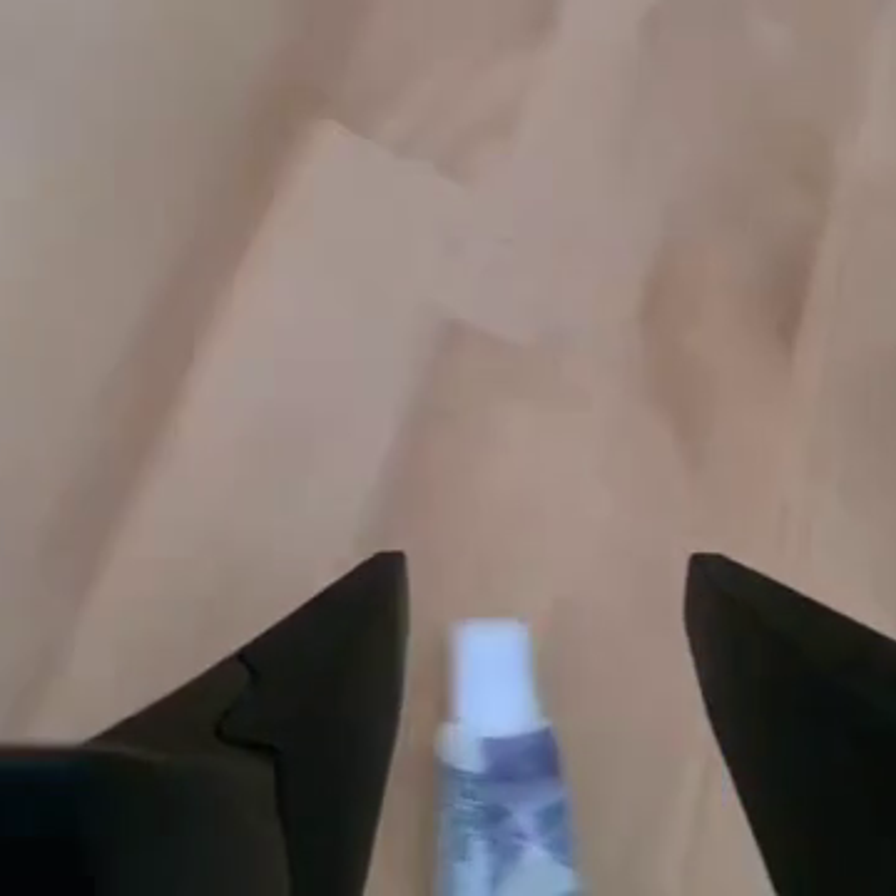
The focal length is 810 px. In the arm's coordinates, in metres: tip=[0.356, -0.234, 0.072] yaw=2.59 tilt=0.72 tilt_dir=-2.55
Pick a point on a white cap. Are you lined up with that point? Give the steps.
White cap: pixel (491, 655)
Spot straight below the gripper: (411, 635)
Offset right in the picture ≈ 0.012 m
Offset up in the picture ≈ -0.004 m
Picture right, in the arm's axes = (cos(yaw), sin(yaw)) = (cos(2.59), sin(2.59)) = (-0.852, 0.524)
Picture up, in the arm's axes = (-sin(yaw), cos(yaw)) = (-0.524, -0.852)
Move = offset right × picture right + offset up × picture up = 0.012 × (-0.852, 0.524) + (-0.004) × (-0.524, -0.852) = (-0.008, 0.010) m
New position = tip + move = (0.356, -0.234) + (-0.008, 0.010) = (0.348, -0.224) m
Distance to move = √((-0.008)² + 0.010²) = 0.013 m
Lined up (within 0.02 m)? 0.013 < 0.02, so yes
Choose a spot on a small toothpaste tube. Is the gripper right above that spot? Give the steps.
Small toothpaste tube: pixel (504, 787)
Spot straight below the gripper: (411, 635)
Offset right in the picture ≈ 0.016 m
Offset up in the picture ≈ -0.030 m
Picture right, in the arm's axes = (cos(yaw), sin(yaw)) = (cos(2.59), sin(2.59)) = (-0.852, 0.524)
Picture up, in the arm's axes = (-sin(yaw), cos(yaw)) = (-0.524, -0.852)
Move = offset right × picture right + offset up × picture up = 0.016 × (-0.852, 0.524) + (-0.030) × (-0.524, -0.852) = (0.002, 0.034) m
New position = tip + move = (0.356, -0.234) + (0.002, 0.034) = (0.358, -0.200) m
Distance to move = √(0.002² + 0.034²) = 0.034 m
Lined up (within 0.02 m)? 0.034 ≥ 0.02, so no
